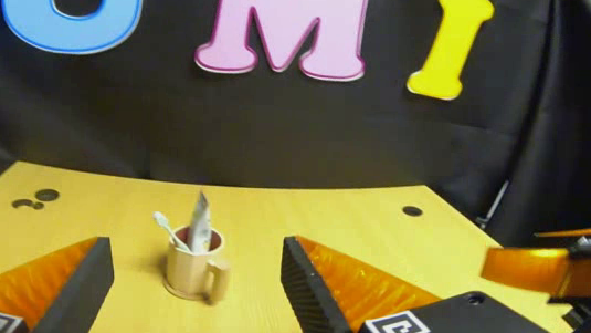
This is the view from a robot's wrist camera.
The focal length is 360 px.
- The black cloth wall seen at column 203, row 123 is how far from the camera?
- Roughly 28in.
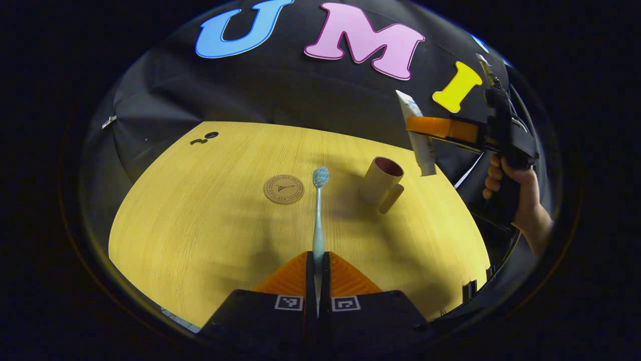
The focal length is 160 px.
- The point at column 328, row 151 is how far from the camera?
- Roughly 20in.
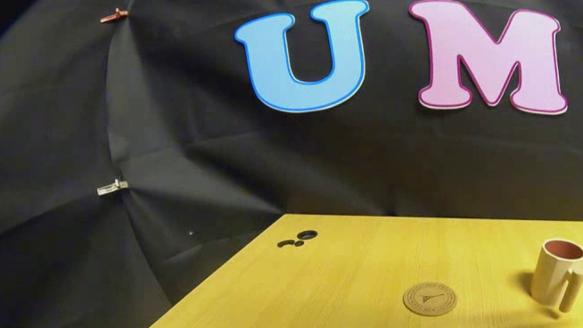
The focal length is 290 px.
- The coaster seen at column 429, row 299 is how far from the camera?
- Roughly 14in.
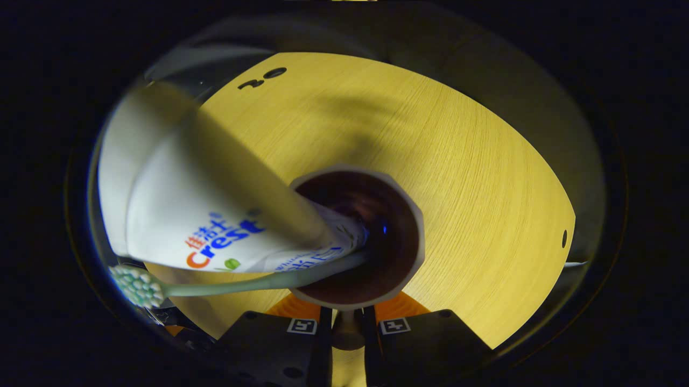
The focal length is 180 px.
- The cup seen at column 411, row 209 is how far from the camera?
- Roughly 3in.
